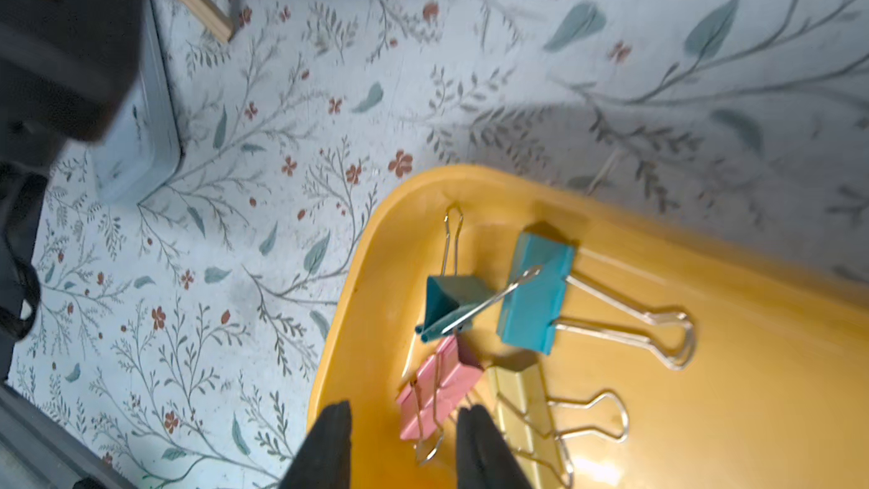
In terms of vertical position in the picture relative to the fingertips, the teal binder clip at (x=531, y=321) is further up.
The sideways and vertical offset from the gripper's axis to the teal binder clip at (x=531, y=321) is 59mm right and 56mm down.
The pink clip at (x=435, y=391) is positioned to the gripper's right.
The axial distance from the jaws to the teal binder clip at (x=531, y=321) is 92mm.
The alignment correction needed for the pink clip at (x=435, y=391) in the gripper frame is 13mm right and 92mm down.
